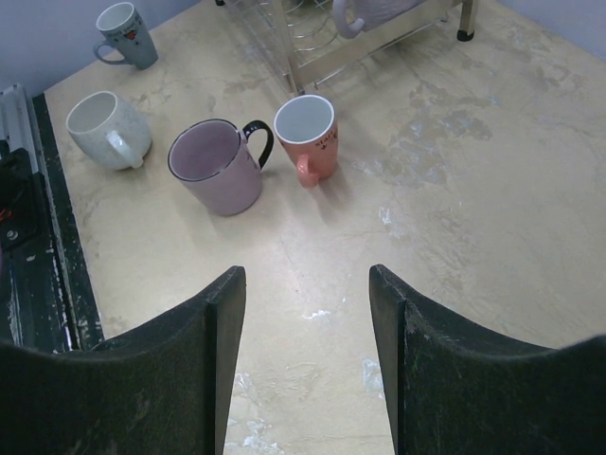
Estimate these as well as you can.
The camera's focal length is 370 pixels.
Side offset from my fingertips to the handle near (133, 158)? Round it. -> 0.23 m to the left
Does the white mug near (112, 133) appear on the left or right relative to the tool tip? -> Left
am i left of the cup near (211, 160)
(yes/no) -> No
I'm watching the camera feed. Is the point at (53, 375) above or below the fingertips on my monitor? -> Below
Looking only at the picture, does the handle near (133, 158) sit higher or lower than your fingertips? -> Higher
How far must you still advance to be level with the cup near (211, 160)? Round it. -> Around 0.29 m
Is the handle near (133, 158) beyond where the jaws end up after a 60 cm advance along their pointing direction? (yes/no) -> No
